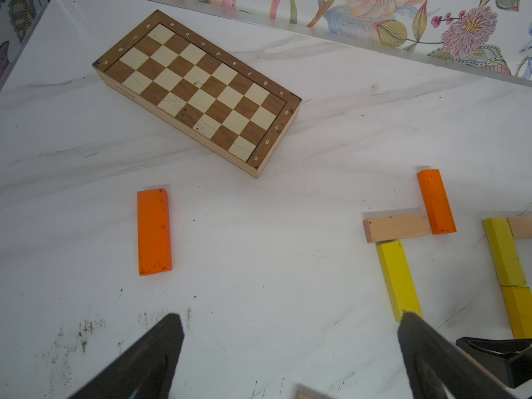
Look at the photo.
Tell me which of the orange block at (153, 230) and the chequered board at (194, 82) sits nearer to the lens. The nearer one is the orange block.
